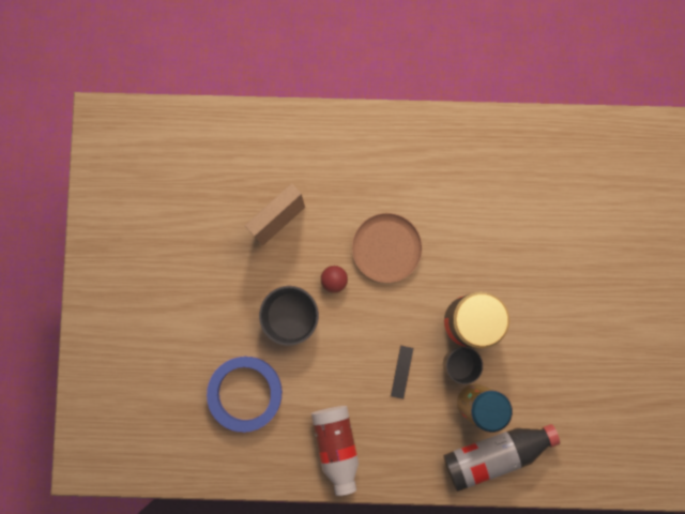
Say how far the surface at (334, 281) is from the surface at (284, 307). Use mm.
89
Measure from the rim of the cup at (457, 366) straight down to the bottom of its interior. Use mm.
58
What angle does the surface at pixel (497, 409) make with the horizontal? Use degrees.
0
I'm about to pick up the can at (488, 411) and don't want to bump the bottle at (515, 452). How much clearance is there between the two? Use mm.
22
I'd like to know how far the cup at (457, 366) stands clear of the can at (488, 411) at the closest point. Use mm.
8
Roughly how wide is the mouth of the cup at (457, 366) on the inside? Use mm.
48
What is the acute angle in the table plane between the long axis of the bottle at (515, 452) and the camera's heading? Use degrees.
70
